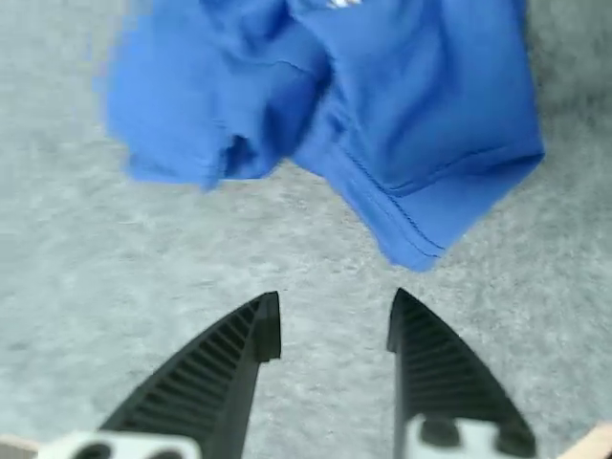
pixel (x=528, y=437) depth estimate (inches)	2.9
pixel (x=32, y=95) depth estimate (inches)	11.7
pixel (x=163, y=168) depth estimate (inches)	10.0
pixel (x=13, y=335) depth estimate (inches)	13.1
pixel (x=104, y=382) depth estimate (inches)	12.1
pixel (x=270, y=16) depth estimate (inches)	7.5
